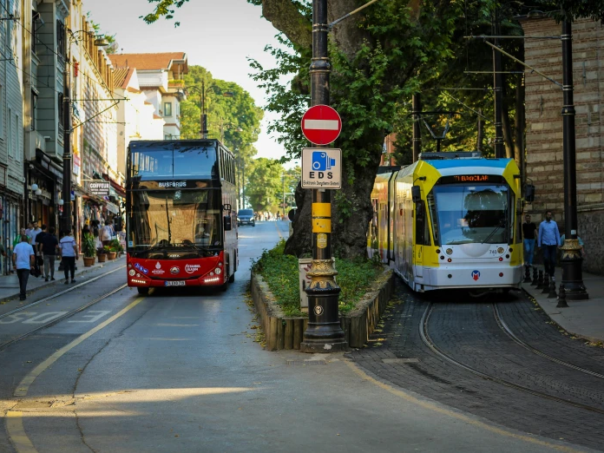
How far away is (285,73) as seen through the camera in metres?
27.2

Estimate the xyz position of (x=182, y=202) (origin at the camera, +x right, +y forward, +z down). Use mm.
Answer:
(-2942, 24897, -588)

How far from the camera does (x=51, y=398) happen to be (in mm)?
10324

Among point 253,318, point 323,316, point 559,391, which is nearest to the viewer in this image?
point 559,391

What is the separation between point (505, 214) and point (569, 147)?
1983 millimetres

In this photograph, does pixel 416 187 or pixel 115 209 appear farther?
pixel 115 209

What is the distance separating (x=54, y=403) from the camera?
9.99 m

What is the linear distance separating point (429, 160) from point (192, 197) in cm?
597

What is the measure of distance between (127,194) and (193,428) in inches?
660

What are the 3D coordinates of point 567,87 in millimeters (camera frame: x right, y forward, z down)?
(5612, 21319, -2949)

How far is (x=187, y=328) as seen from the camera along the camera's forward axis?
1762cm

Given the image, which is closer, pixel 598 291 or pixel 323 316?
pixel 323 316

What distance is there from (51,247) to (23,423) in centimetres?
2300

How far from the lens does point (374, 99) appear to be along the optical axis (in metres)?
24.8

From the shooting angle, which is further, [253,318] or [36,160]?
[36,160]

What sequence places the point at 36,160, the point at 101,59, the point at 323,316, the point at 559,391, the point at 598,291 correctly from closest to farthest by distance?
the point at 559,391
the point at 323,316
the point at 598,291
the point at 36,160
the point at 101,59

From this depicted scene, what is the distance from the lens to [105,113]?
73.2m

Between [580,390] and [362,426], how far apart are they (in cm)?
308

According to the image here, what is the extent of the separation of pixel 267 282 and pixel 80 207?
39.9m

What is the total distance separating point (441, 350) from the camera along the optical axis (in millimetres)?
14096

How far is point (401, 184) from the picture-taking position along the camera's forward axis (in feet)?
85.4

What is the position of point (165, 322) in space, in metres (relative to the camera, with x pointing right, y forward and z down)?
(-2.54, 18.77, 1.78)

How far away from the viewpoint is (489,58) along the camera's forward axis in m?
37.3
